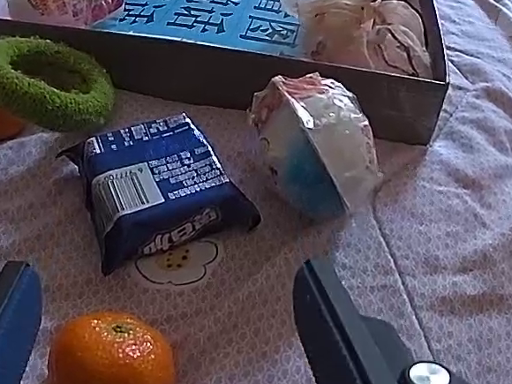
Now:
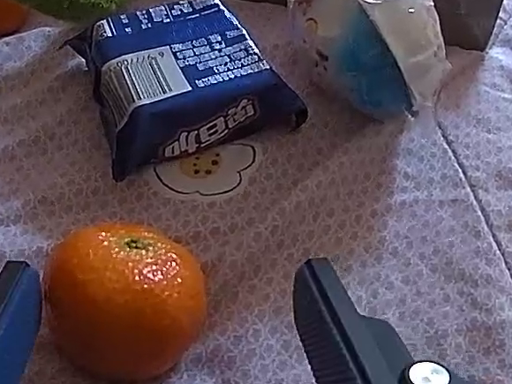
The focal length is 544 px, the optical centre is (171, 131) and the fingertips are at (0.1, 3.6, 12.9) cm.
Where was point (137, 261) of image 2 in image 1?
[121, 342]
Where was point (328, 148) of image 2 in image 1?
[278, 245]
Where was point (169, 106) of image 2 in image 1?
[147, 215]
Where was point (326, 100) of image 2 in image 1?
[278, 203]
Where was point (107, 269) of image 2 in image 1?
[98, 349]
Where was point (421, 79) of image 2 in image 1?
[354, 190]
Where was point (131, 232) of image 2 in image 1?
[116, 319]
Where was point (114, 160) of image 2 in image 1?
[103, 257]
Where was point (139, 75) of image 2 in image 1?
[122, 189]
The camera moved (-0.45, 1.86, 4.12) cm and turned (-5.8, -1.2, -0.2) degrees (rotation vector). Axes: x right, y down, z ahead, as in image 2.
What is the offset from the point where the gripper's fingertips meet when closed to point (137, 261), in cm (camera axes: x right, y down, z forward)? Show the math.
Match in image 1: (121, 342)
Lens distortion: too large to triangulate
Depth ≈ 12.3 cm
Right of the camera = (x - centre x) × depth / focal length = (137 - 171) × 12.3 / 544 = -0.8 cm
Down from the camera = (y - centre y) × depth / focal length = (261 - 131) × 12.3 / 544 = 2.9 cm
Offset = (right, down, depth) - fingertips = (-0.8, 2.9, 12.3) - (0.1, 3.6, 12.9) = (-0.9, -0.7, -0.6) cm
Between the fingers? yes
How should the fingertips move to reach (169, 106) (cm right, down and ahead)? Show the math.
Match in image 1: (147, 215)
Lens distortion: small
Without the rotation = (147, 215) rotated by (5.8, 1.2, 0.2) degrees = (158, 159)
Shift in y = 159 - 106 = 53 px
Pixels from centre = 159 - 131 = 28 px
Depth = (focal length × move down - pixels from centre × move ahead) / shift = (544 × 1.86 - 28 × 4.12) / 53 = (1011.84 - 115.36) / 53 = 896.48 / 53 = 16.9 cm
Right of the camera = (x - centre x) × depth / focal length = (169 - 171) × 16.9 / 544 = -0.1 cm
Down from the camera = (y - centre y) × depth / focal length = (106 - 131) × 16.9 / 544 = -0.8 cm
Offset = (right, down, depth) - fingertips = (-0.1, -0.8, 16.9) - (0.1, 3.6, 12.9) = (-0.2, -4.4, 4.0) cm
Between the fingers? no
